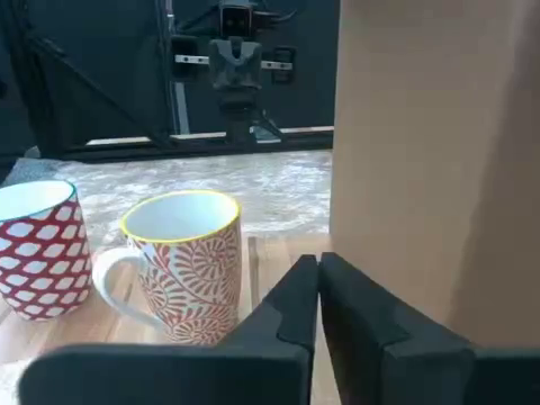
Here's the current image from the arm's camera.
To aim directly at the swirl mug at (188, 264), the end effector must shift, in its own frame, down.
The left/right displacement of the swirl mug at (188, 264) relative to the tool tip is 7.5 cm to the left.
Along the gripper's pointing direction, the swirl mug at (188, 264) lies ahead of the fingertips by 12.3 cm.
